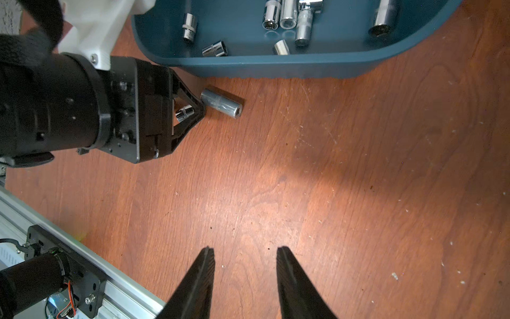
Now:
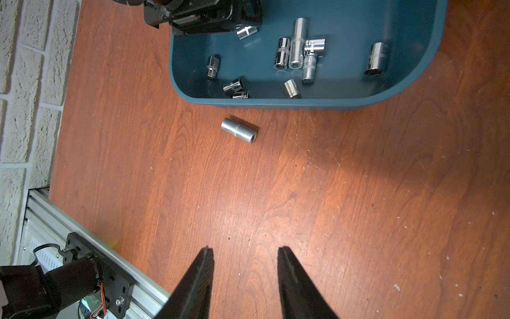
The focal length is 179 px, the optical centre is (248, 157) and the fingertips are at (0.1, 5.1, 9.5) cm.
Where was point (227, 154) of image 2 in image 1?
[208, 132]
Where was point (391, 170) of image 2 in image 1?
[394, 147]
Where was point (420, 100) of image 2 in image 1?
[430, 65]
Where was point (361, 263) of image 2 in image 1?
[356, 251]
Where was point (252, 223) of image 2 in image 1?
[237, 210]
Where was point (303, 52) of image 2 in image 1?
[298, 6]
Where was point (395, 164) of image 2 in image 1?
[399, 141]
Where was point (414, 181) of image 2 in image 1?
[419, 159]
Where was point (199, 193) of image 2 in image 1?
[176, 177]
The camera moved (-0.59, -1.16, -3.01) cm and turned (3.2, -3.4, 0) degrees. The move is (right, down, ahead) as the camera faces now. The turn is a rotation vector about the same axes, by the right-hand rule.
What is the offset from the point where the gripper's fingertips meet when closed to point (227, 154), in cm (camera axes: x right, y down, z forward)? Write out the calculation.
Same point in image 1: (208, 132)
Lens distortion: small, but non-square pixels can throw off triangulation
Depth by eye ~ 25.2 cm
Right of the camera = (x - centre x) * depth / focal length = (227 - 248) * 25.2 / 179 = -3.0 cm
Down from the camera = (y - centre y) * depth / focal length = (154 - 157) * 25.2 / 179 = -0.4 cm
Offset = (right, down, depth) - fingertips = (-3.0, -0.4, 25.2) - (0.1, 5.1, 9.5) = (-3.1, -5.5, 15.7) cm
Between the fingers? no
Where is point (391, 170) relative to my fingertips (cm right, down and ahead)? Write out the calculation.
Same point in image 1: (394, 147)
Lens distortion: small
Without the rotation = (394, 147) rotated by (-3.2, 3.4, 0) degrees = (412, 157)
Disparity in x = 412 - 391 = 21 px
Pixels from centre = 412 - 248 = 164 px
Depth = (focal length * move right - pixels from centre * move ahead) / disparity = (179 * (-0.59) - 164 * (-3.01)) / 21 = (-105.61 - (-493.64)) / 21 = 388.03 / 21 = 18.5 cm
Right of the camera = (x - centre x) * depth / focal length = (391 - 248) * 18.5 / 179 = 14.8 cm
Down from the camera = (y - centre y) * depth / focal length = (170 - 157) * 18.5 / 179 = 1.3 cm
Offset = (right, down, depth) - fingertips = (14.8, 1.3, 18.5) - (0.1, 5.1, 9.5) = (14.7, -3.8, 9.0) cm
Between the fingers? no
